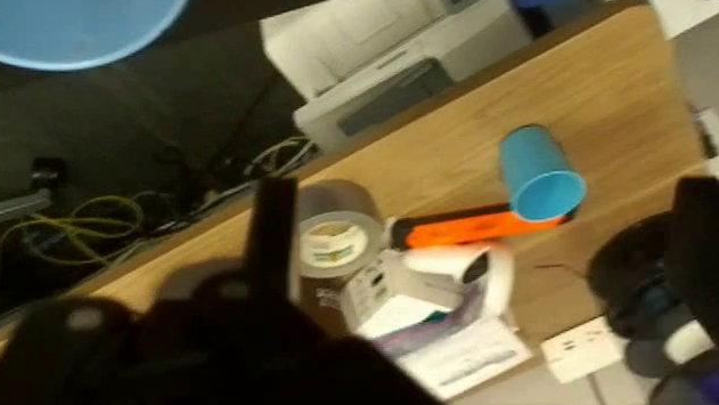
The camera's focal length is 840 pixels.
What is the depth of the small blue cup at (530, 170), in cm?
87.5
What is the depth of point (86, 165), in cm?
175.9
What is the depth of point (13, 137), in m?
1.68
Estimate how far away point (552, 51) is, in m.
0.82
